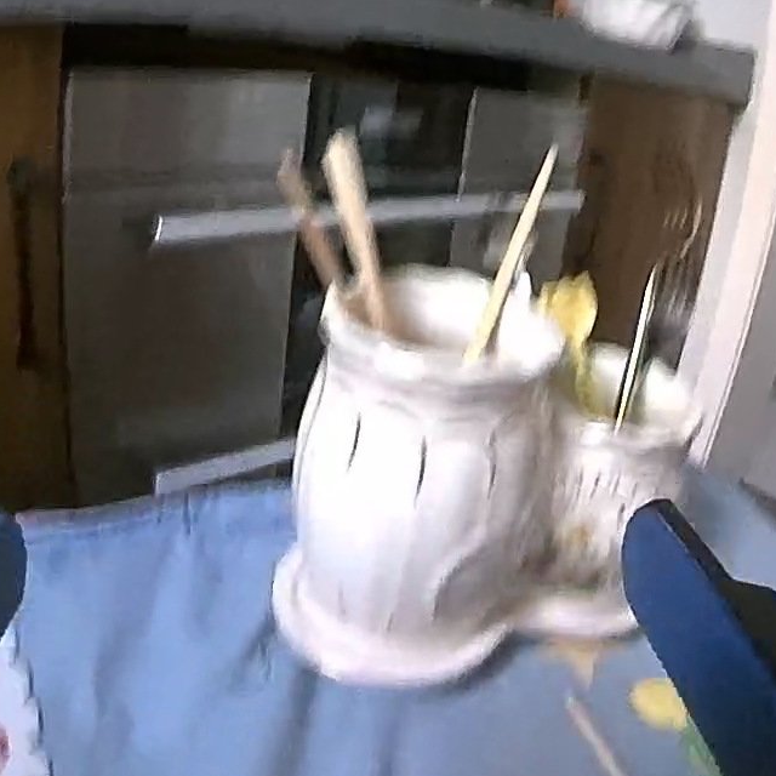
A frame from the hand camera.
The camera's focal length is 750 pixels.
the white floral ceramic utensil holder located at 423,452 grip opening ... 9.0 cm
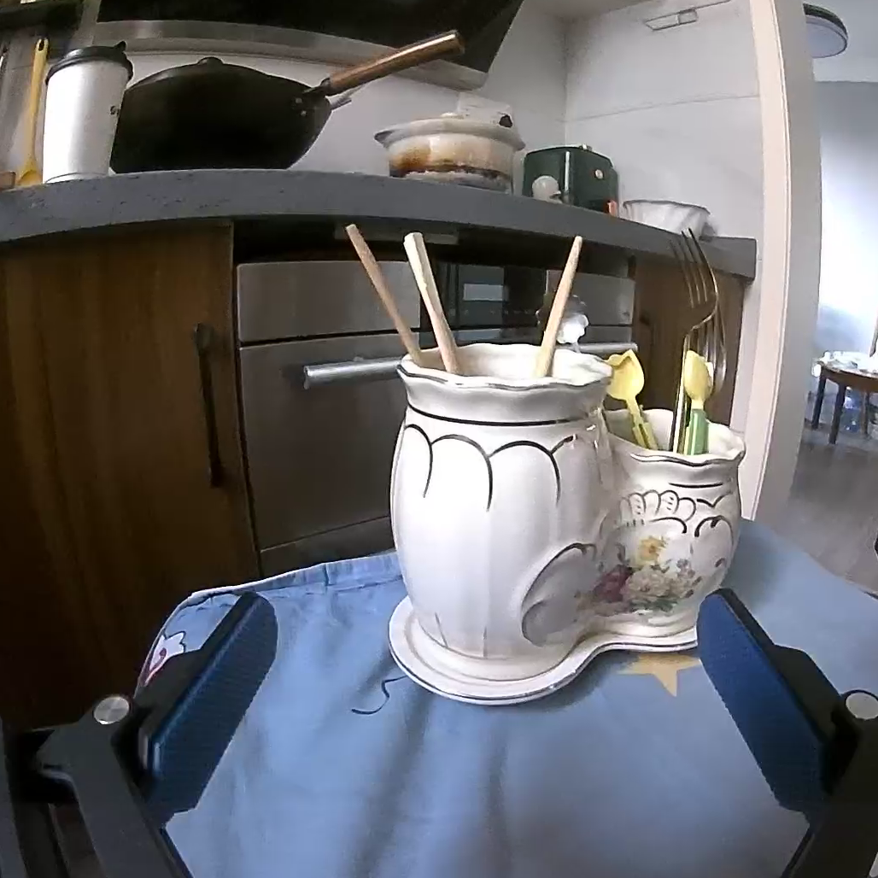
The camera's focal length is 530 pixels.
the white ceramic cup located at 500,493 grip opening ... 8.4 cm
